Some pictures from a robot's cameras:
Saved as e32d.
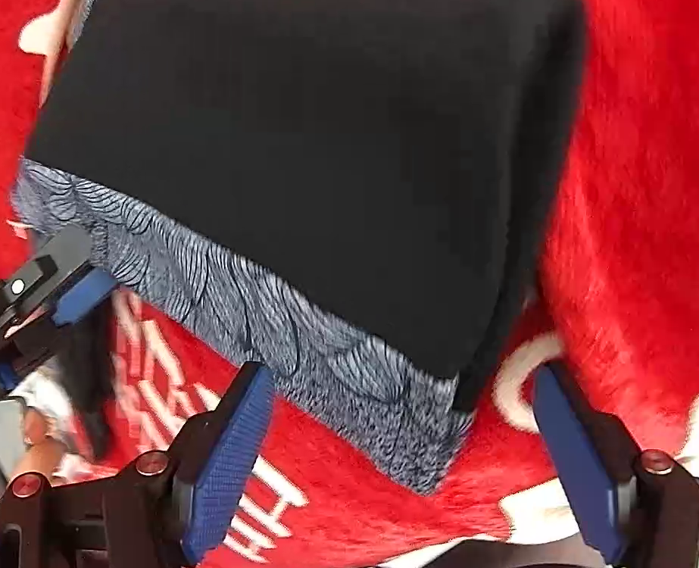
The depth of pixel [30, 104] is 365 millimetres.
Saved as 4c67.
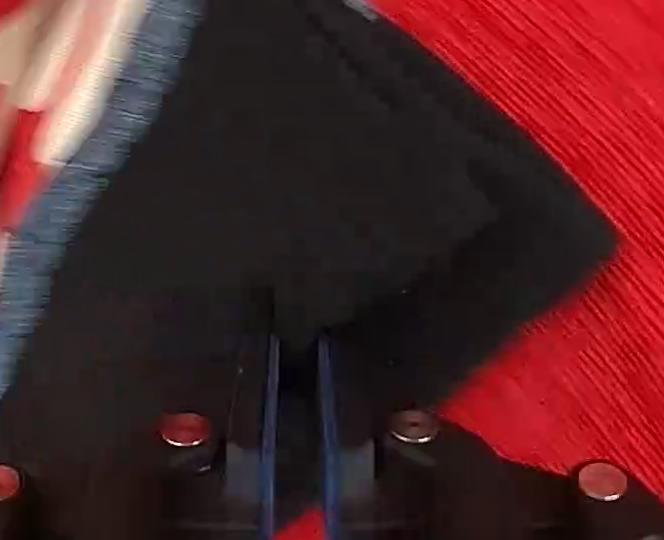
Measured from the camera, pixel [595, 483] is 72 millimetres away.
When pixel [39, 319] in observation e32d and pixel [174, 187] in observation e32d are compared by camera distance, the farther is pixel [39, 319] in observation e32d.
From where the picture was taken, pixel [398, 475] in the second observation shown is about 80 millimetres away.
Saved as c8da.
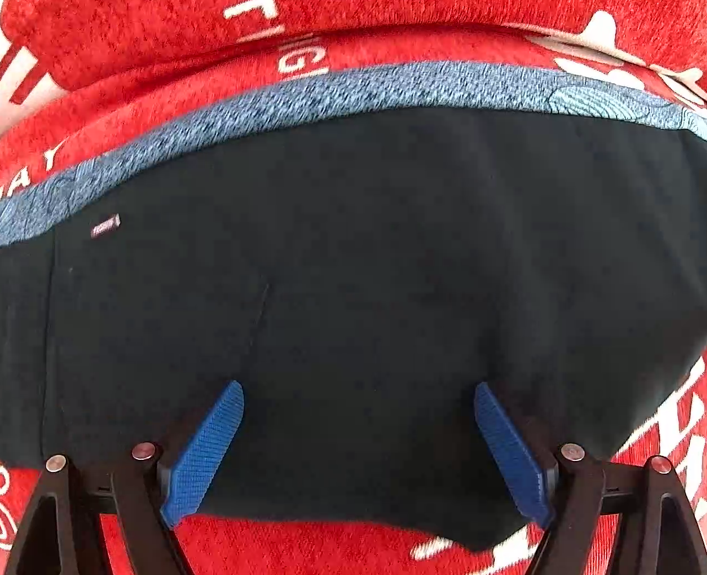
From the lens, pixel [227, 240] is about 126 millimetres away.
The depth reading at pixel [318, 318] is 118 millimetres.
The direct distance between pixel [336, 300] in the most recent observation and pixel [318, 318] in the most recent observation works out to 9 millimetres.
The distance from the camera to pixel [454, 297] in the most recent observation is 117 millimetres.
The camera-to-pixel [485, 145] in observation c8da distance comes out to 128 millimetres.
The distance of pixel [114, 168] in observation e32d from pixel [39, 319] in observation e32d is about 92 millimetres.
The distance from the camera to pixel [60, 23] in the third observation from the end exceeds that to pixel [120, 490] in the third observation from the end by 246 millimetres.
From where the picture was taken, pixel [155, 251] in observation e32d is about 190 millimetres away.
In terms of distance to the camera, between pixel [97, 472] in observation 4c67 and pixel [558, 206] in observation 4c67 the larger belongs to pixel [558, 206] in observation 4c67.
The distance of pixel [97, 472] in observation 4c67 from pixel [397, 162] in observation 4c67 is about 87 millimetres.
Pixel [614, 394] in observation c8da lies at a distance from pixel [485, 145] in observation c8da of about 119 millimetres.
